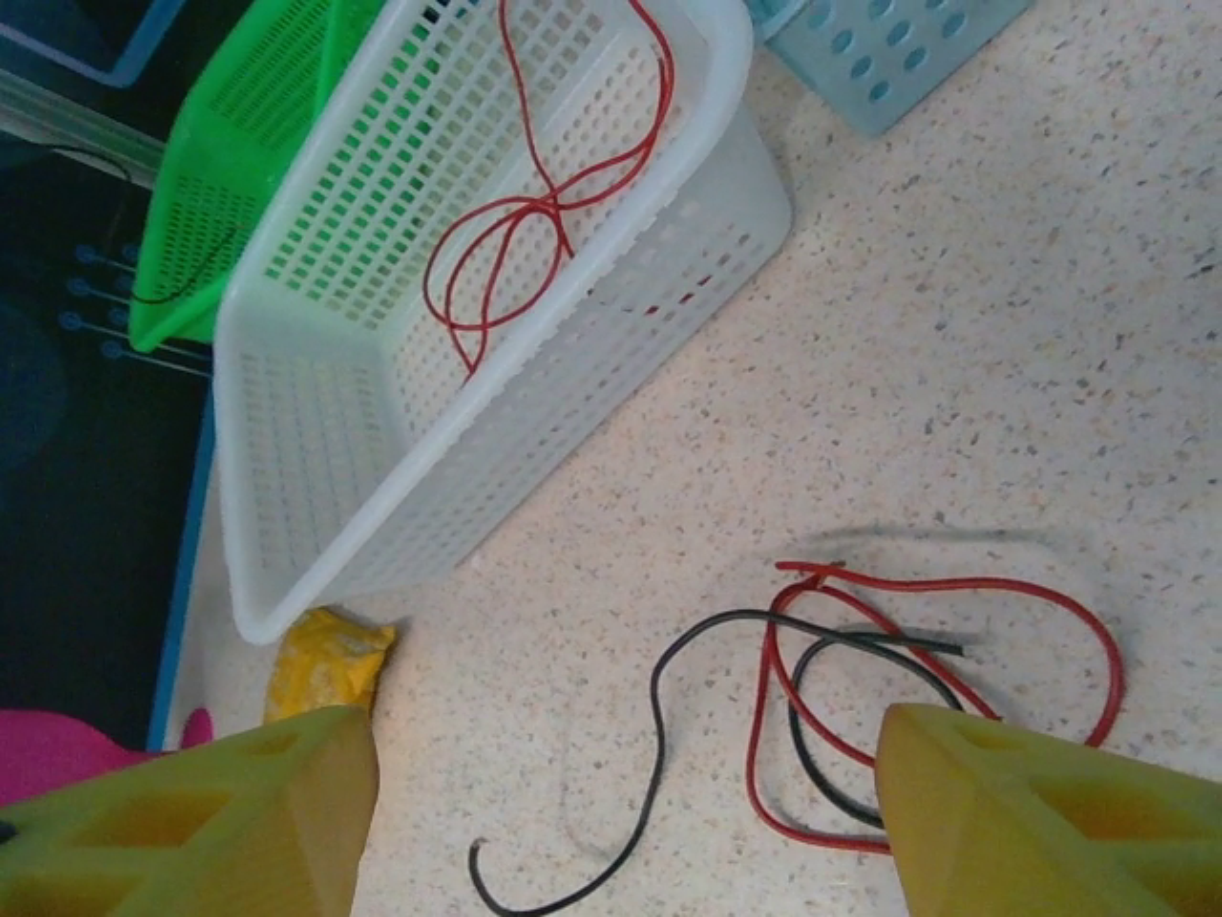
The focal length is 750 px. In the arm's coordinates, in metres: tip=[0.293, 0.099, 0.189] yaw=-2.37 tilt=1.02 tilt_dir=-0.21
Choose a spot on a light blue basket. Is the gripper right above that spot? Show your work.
Light blue basket: pixel (871, 56)
Where the gripper would land: (1036, 722)
Error right in the image: about -0.001 m
Error up in the image: about 0.219 m
Image right, in the arm's axes = (cos(yaw), sin(yaw)) = (cos(-2.37), sin(-2.37)) = (-0.717, -0.697)
Image up, in the arm's axes = (-sin(yaw), cos(yaw)) = (0.697, -0.717)
Move = error right * image right + error up * image up = -0.001 * (-0.717, -0.697) + 0.219 * (0.697, -0.717) = (0.153, -0.156) m
Goal = tip + move = (0.293, 0.099) + (0.153, -0.156) = (0.446, -0.057) m
Length of the move = sqrt(0.153^2 + (-0.156)^2) = 0.219 m
Lined up (within 0.02 m)? 0.219 >= 0.02, so no
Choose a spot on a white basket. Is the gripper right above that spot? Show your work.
White basket: pixel (337, 472)
Where the gripper would land: (1036, 722)
Error right in the image: about -0.342 m
Error up in the image: about 0.143 m
Image right, in the arm's axes = (cos(yaw), sin(yaw)) = (cos(-2.37), sin(-2.37)) = (-0.717, -0.697)
Image up, in the arm's axes = (-sin(yaw), cos(yaw)) = (0.697, -0.717)
Move = error right * image right + error up * image up = -0.342 * (-0.717, -0.697) + 0.143 * (0.697, -0.717) = (0.345, 0.136) m
Goal = tip + move = (0.293, 0.099) + (0.345, 0.136) = (0.638, 0.235) m
Length of the move = sqrt(0.345^2 + 0.136^2) = 0.371 m
Lined up (within 0.02 m)? 0.371 >= 0.02, so no
